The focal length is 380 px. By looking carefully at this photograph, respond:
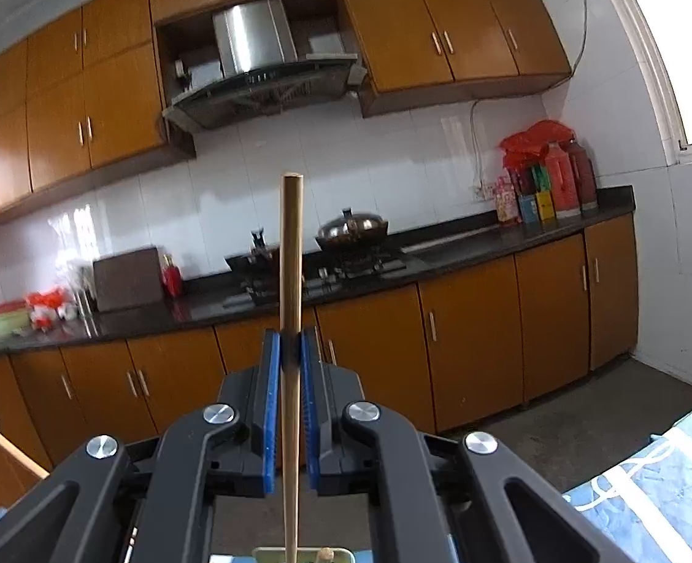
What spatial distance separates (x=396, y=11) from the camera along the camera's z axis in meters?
1.396

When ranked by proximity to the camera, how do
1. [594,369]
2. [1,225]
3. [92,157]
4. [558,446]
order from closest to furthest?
[558,446]
[92,157]
[594,369]
[1,225]

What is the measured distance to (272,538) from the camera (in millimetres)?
1102

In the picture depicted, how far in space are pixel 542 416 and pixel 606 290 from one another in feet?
2.037

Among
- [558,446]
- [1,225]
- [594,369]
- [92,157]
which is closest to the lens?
[558,446]

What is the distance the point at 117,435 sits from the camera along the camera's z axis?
54.11 inches

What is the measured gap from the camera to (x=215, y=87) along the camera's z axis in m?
1.306

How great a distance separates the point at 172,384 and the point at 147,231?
2.969 feet

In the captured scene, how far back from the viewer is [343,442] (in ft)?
0.258

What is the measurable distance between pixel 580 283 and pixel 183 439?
1723mm

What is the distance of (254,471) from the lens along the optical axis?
68 mm

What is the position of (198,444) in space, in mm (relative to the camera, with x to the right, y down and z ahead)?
(-29, 34, 68)

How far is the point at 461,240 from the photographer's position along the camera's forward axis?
68.42 inches

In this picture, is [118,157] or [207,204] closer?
[118,157]

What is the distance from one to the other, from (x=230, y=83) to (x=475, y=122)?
1303 millimetres

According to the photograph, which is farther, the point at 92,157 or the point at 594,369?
the point at 594,369

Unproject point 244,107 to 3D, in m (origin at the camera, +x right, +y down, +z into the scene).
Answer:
(-0.453, -0.797, 1.567)

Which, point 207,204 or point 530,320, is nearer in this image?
point 530,320

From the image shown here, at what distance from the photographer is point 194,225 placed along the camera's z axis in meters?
1.828

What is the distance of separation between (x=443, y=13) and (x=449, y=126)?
613 mm

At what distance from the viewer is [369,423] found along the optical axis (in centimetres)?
7.9

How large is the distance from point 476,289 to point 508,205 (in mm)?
697

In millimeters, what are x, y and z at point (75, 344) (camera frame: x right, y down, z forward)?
(-1131, 303, 1298)
